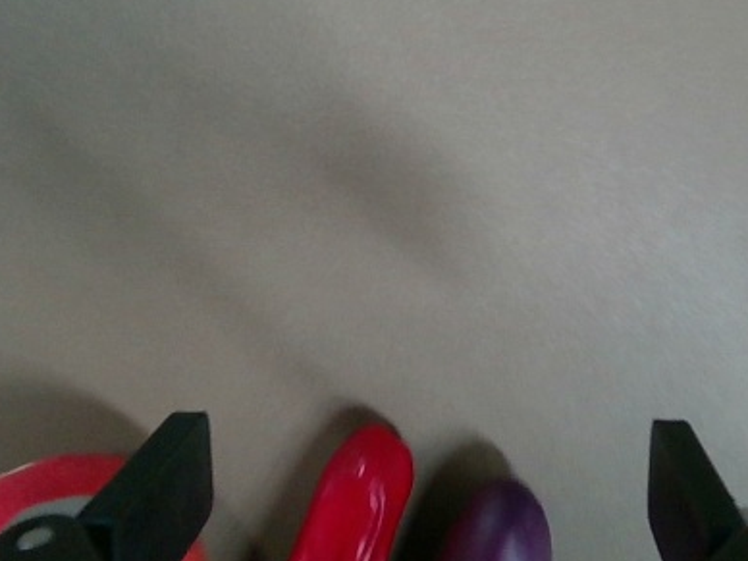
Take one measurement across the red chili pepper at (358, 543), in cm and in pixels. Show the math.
Real size ~ 2.5 cm
Edges: (305, 522), (388, 555)
Size in the image = sqrt((388 - 305)**2 + (555 - 522)**2) = 89 px
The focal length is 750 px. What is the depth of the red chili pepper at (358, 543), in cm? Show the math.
Distance from the camera = focal length * real size / size in the image = 750 * 2.5 / 89 = 21.1 cm
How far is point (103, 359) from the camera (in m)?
0.22
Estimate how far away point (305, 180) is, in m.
0.22
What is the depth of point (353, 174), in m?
0.23
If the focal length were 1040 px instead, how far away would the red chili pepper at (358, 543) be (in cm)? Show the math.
Distance from the camera = focal length * real size / size in the image = 1040 * 2.5 / 89 = 29.2 cm
